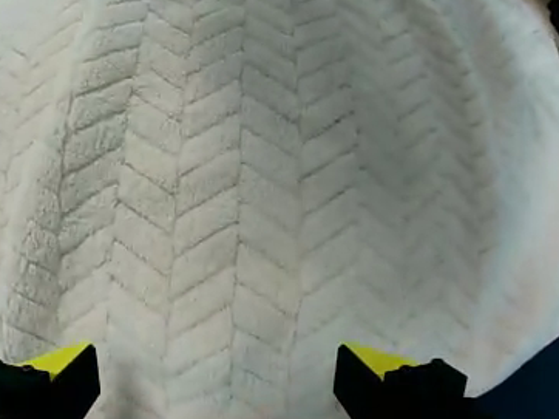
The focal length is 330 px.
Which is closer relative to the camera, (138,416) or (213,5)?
(138,416)

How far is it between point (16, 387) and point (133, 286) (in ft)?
0.231

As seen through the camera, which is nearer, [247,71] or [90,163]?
[90,163]

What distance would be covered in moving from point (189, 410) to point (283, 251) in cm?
7.9

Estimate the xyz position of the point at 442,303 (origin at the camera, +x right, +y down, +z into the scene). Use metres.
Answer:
(0.084, 0.045, 0.146)

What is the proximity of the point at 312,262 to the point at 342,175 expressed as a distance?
40 mm

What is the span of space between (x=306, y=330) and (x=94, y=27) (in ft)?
0.572

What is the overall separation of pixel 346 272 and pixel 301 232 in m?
0.026

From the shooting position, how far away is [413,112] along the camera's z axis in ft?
0.516

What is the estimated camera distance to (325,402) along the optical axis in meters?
0.128

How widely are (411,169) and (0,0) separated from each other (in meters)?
0.261

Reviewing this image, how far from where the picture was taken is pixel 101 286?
11.5 cm

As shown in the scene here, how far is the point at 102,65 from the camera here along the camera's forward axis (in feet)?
0.403

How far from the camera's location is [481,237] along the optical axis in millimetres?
156

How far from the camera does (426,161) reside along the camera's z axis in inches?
6.09

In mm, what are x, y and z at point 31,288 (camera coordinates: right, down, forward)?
(-100, 32, 103)

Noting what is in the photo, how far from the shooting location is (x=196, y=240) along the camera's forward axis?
0.126 meters

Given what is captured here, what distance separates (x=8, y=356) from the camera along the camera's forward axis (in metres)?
0.095

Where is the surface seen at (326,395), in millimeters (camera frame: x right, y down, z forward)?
(24, 81, 128)

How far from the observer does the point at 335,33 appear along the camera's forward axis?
6.10 inches
